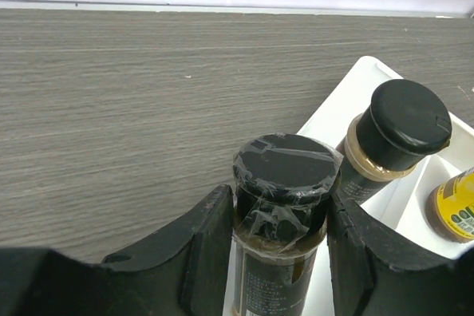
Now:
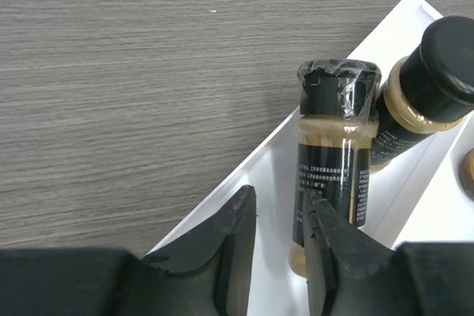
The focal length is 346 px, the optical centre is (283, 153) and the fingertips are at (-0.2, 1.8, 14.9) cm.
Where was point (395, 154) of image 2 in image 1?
[362, 201]
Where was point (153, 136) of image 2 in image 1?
[135, 196]
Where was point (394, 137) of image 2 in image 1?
[359, 187]
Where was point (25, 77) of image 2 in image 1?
[7, 147]
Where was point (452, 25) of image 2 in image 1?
[394, 88]
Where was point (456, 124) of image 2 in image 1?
[411, 170]
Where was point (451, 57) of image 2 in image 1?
[396, 115]
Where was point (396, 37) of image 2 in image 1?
[356, 92]
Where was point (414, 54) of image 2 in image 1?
[366, 114]
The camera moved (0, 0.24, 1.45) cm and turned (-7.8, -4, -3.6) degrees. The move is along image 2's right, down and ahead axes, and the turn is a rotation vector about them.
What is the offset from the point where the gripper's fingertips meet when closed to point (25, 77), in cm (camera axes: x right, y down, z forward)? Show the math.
Match in image 1: (7, 147)
Lens distortion: small
Without the rotation = (7, 147) rotated by (7.8, 4, 3.6) degrees = (43, 85)
Shift in x = 43 − 25 = 18 px
Pixels from centre = 43 − 283 = -240 px
Depth = (focal length × move right − pixels from centre × move ahead) / shift = (346 × 0 − (-240) × 1.45) / 18 = (0 − (-348)) / 18 = 348 / 18 = 19.3 cm
Right of the camera ≈ -14.6 cm
Down from the camera ≈ -4.3 cm
Offset = (right, down, depth) − fingertips = (-14.6, -4.3, 19.3) − (-0.2, 1.8, 14.9) = (-14.4, -6.1, 4.4) cm
Is that point where the fingertips would close? no
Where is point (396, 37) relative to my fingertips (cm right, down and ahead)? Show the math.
Match in image 1: (356, 92)
Lens distortion: small
Without the rotation = (356, 92) rotated by (7.8, 4, 3.6) degrees = (390, 46)
Shift in y = 46 − 37 = 9 px, too small to triangulate
Depth ≈ 25.9 cm
Right of the camera = (x − centre x) × depth / focal length = (396 − 283) × 25.9 / 346 = 8.5 cm
Down from the camera = (y − centre y) × depth / focal length = (37 − 153) × 25.9 / 346 = -8.7 cm
Offset = (right, down, depth) − fingertips = (8.5, -8.7, 25.9) − (-0.2, 1.8, 14.9) = (8.7, -10.5, 11.0) cm
Is that point where the fingertips would close? no
